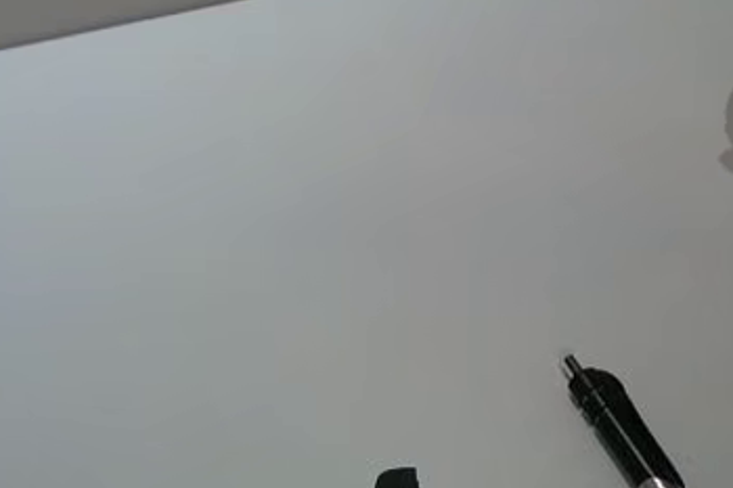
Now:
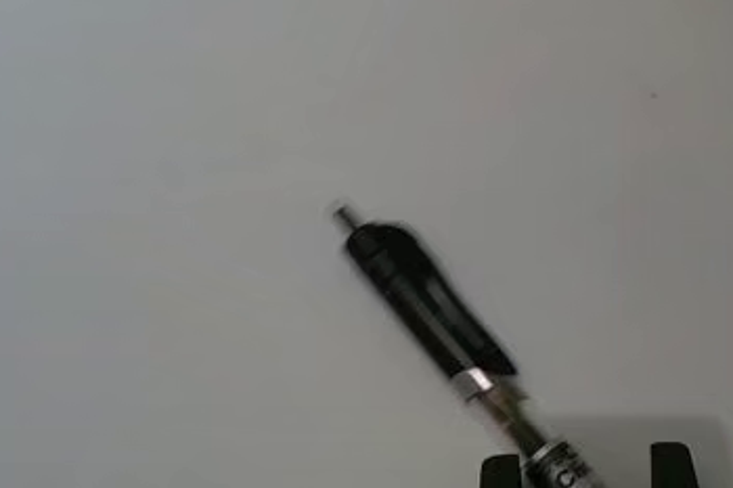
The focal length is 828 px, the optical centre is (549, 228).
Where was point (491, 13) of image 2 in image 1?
[647, 248]
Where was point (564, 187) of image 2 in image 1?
[703, 374]
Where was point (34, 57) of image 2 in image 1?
[316, 244]
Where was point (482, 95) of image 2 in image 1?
[642, 304]
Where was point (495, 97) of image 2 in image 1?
[651, 306]
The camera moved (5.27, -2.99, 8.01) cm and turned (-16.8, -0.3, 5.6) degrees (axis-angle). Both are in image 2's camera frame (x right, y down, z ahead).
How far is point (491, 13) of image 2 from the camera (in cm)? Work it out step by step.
In image 1: (647, 248)
Lens distortion: small
Corrected for the turn = (647, 248) rotated by (16.8, 0.3, -5.6) degrees = (645, -11)
Shift in x = 645 - 491 = 154 px
Pixels from centre = 645 - 549 = 96 px
Depth = (focal length × move right - pixels from centre × move ahead) / shift = (828 × 5.27 - 96 × 8.01) / 154 = (4363.56 - 768.96) / 154 = 3594.6 / 154 = 23.3 cm
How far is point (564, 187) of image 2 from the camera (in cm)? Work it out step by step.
In image 1: (703, 374)
Lens distortion: small
Corrected for the turn = (703, 374) rotated by (16.8, 0.3, -5.6) degrees = (708, 114)
Shift in x = 708 - 564 = 144 px
Pixels from centre = 708 - 549 = 159 px
Depth = (focal length × move right - pixels from centre × move ahead) / shift = (828 × 5.27 - 159 × 8.01) / 144 = (4363.56 - 1273.59) / 144 = 3089.97 / 144 = 21.5 cm
